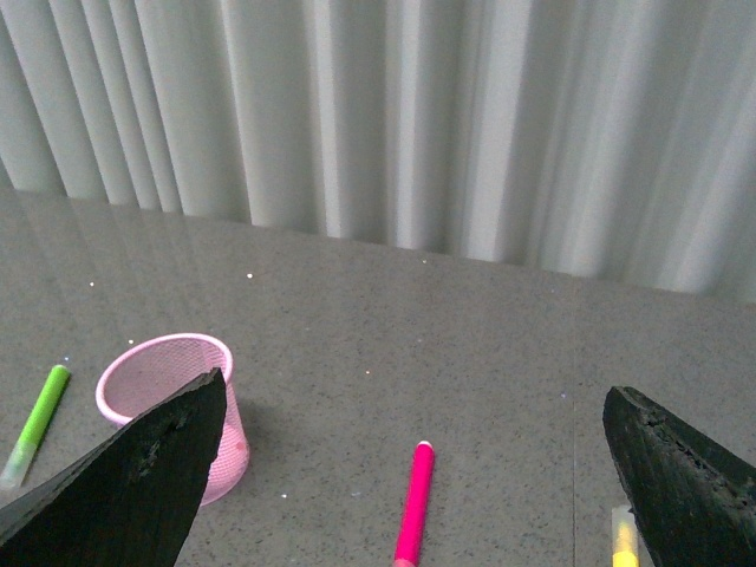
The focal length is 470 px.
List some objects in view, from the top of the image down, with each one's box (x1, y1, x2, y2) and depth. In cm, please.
- pink mesh cup: [96, 333, 249, 506], 35.7 cm
- green marker: [0, 365, 70, 490], 36.9 cm
- pink marker: [393, 441, 435, 567], 31.2 cm

